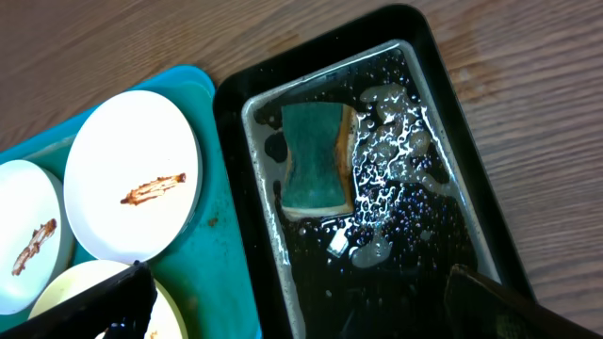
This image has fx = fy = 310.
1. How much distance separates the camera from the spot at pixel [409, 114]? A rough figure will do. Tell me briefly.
Around 0.25 m.
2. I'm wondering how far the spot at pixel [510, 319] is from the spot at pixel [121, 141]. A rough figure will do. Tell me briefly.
About 0.39 m.
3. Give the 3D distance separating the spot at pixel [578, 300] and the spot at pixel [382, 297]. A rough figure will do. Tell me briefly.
That's roughly 0.13 m.
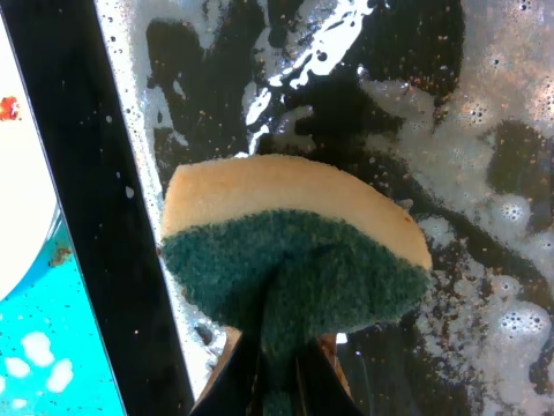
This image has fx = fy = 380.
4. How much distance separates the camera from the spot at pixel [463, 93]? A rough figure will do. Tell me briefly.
Around 0.13 m.
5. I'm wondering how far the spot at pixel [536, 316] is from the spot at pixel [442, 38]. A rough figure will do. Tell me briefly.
About 0.11 m.
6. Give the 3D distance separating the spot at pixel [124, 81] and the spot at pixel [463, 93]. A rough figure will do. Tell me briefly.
That's roughly 0.12 m.
